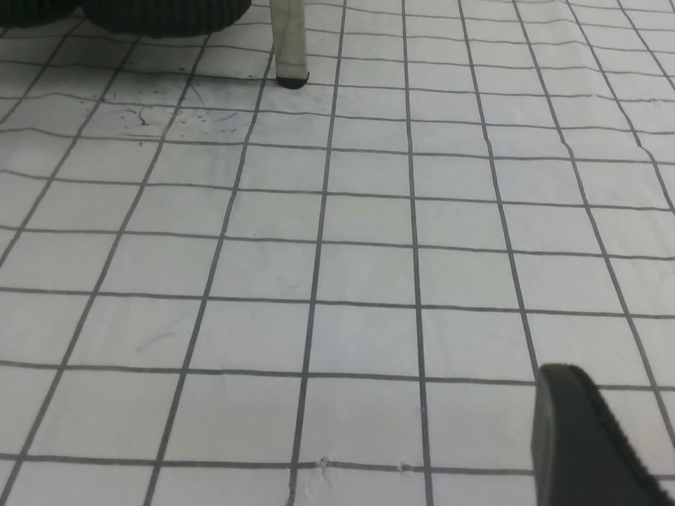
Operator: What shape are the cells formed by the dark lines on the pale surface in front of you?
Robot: The cells are four-sided, like squares or rectangles.
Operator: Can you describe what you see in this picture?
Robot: A white surface covered with a grid of dark lines, with a pale leg and dark ribbed objects at the top edge and a dark ridged object at the lower right.
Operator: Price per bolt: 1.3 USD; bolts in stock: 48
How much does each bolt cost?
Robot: Each bolt costs 1.3 USD.
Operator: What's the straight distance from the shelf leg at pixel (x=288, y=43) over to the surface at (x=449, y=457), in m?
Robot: 0.277 m
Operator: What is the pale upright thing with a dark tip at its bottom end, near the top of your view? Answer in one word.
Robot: Leg
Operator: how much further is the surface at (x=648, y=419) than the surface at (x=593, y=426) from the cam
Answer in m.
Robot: 0.142 m
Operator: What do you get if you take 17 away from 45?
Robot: It's 28.
